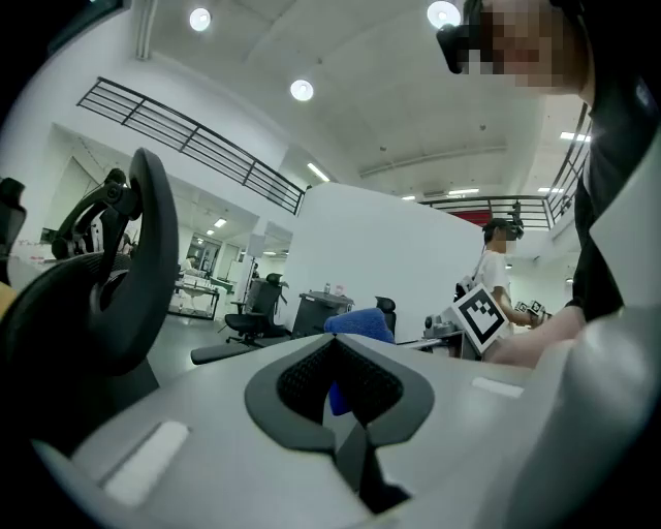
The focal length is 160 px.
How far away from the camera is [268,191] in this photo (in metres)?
3.37

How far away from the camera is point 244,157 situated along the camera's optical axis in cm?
295.4

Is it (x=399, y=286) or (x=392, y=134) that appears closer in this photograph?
(x=399, y=286)

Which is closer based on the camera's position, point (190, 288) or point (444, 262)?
point (444, 262)

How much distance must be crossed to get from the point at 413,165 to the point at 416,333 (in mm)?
5604

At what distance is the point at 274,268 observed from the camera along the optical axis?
731.9 cm

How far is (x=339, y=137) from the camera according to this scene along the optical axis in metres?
4.55

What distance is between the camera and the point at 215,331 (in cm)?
210.7

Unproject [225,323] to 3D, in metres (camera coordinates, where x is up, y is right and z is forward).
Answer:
(-1.255, -2.092, 2.571)

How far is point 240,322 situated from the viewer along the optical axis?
5.733 ft

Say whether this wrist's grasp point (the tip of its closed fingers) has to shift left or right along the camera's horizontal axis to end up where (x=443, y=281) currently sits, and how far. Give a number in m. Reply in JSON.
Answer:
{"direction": "right", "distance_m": 1.329}

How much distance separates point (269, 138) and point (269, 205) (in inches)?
77.89

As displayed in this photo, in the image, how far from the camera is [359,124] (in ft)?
12.61

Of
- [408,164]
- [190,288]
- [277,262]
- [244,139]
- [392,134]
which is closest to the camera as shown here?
[190,288]

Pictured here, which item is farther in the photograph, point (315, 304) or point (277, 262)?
point (277, 262)

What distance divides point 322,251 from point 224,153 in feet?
10.10

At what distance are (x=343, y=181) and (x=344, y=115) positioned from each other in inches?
90.39

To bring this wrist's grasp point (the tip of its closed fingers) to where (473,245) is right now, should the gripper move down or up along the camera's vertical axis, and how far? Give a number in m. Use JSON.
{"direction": "up", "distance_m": 0.228}

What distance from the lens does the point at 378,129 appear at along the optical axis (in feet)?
12.65

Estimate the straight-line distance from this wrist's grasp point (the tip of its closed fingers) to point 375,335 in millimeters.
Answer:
89

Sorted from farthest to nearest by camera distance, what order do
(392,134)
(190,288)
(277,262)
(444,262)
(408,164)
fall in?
(277,262) > (408,164) > (392,134) > (190,288) > (444,262)

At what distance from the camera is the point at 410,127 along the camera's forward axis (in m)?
3.42

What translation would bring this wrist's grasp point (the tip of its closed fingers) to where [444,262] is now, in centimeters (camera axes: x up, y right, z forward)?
(1.3, 137.5, 158.7)

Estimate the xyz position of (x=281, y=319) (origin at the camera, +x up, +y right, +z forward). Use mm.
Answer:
(-1198, -1025, 2911)

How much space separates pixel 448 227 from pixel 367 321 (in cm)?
219.9

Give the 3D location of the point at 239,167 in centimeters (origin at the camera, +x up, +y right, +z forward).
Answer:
(206.5, -210.6, 290.1)

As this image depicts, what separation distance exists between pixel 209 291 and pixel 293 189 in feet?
11.20
